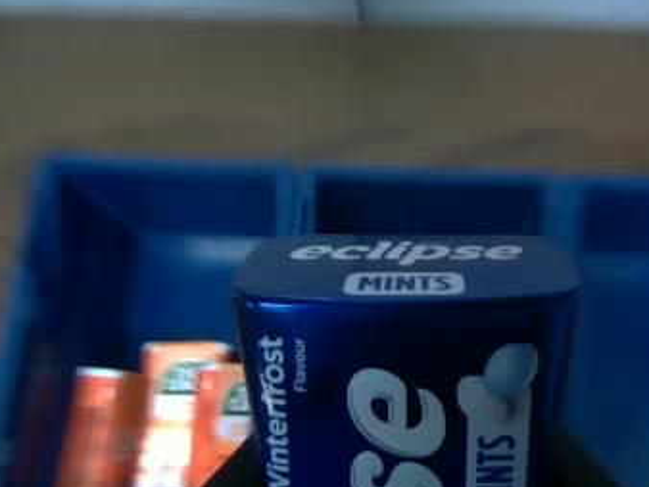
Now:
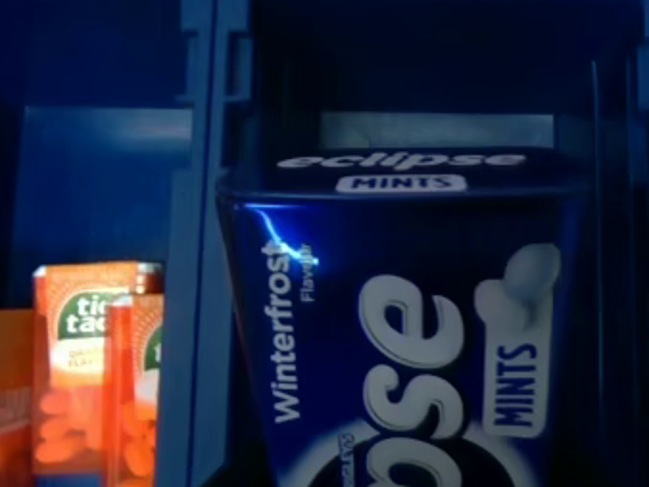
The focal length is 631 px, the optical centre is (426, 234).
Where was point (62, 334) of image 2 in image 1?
[161, 391]
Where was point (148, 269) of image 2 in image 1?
[225, 347]
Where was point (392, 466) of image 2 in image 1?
moved
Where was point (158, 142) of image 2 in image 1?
[232, 261]
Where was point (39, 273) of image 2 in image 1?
[145, 346]
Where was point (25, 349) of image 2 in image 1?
[134, 401]
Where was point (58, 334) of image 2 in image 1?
[158, 391]
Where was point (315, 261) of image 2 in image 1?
moved
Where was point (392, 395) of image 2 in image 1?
moved
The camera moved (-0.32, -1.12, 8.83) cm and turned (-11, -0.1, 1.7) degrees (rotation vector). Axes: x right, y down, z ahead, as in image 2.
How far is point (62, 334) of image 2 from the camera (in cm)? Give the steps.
Match in image 1: (161, 391)
Lens distortion: small
Corrected for the turn = (161, 391) rotated by (11, 0.1, -1.7) degrees = (173, 274)
Parallax in x = 173 - 62 = 111 px
Pixels from centre = 173 - 426 = -253 px
Depth = (focal length * move right - pixels from centre * move ahead) / parallax = (631 * (-0.32) - (-253) * 8.83) / 111 = (-201.92 - (-2233.99)) / 111 = 2032.07 / 111 = 18.3 cm
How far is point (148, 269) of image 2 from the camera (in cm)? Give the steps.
Match in image 1: (225, 347)
Lens distortion: small
Corrected for the turn = (225, 347) rotated by (11, 0.1, -1.7) degrees = (231, 230)
Parallax in x = 231 - 148 = 83 px
Pixels from centre = 231 - 426 = -195 px
Depth = (focal length * move right - pixels from centre * move ahead) / parallax = (631 * (-0.32) - (-195) * 8.83) / 83 = (-201.92 - (-1721.85)) / 83 = 1519.93 / 83 = 18.3 cm
